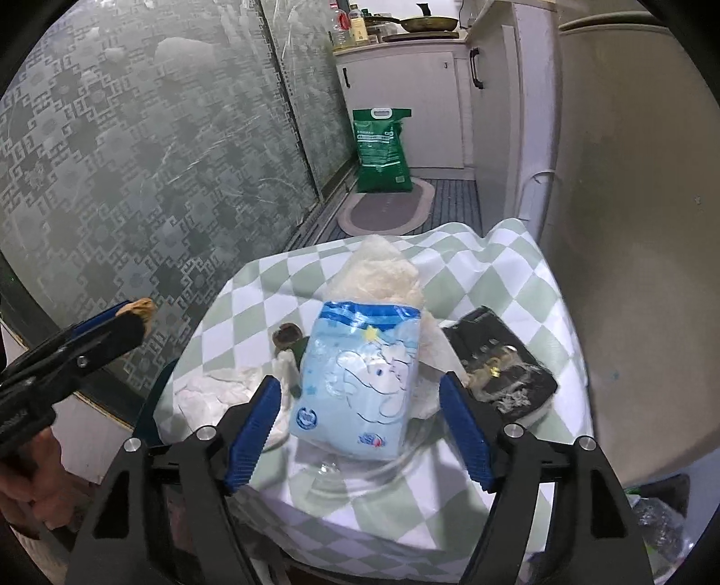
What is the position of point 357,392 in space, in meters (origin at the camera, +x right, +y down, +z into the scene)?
(-0.001, 0.041, 0.122)

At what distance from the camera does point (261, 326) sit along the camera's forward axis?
21.0 centimetres

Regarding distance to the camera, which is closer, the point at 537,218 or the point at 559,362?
the point at 559,362

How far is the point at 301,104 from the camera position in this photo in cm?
82.7

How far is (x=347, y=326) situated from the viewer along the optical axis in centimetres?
13.9

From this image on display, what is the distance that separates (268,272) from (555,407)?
9.59 inches

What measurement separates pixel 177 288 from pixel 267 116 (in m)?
0.556

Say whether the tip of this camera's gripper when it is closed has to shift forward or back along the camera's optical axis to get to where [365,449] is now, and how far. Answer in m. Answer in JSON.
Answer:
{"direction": "back", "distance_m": 0.019}

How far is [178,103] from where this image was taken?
36.9 cm

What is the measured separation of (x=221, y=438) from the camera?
7.1cm

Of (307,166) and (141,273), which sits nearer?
(141,273)

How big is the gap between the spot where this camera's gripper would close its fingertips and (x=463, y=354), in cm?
5.4

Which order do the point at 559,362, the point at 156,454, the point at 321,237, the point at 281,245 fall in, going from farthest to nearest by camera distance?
the point at 321,237, the point at 281,245, the point at 559,362, the point at 156,454

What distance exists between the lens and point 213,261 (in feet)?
1.888

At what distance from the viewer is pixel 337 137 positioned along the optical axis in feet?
3.771

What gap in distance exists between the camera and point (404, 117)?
1.051 m

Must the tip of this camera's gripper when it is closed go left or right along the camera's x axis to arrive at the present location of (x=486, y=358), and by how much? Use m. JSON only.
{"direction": "right", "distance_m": 0.062}

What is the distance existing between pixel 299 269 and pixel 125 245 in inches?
15.32

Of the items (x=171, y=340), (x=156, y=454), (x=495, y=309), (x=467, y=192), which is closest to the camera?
(x=156, y=454)

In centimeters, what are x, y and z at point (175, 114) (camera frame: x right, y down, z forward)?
(-37.9, -39.0, 37.3)

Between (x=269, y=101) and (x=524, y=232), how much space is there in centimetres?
80.2

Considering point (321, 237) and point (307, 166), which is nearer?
point (307, 166)

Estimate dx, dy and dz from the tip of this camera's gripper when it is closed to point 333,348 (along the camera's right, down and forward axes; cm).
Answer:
(-1.4, -1.4, 0.5)

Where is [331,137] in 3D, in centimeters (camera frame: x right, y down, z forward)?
(-12.5, -76.5, 110.3)

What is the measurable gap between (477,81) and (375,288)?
0.810 m

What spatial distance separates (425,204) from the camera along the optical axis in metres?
1.101

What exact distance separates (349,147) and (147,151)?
114.1 cm
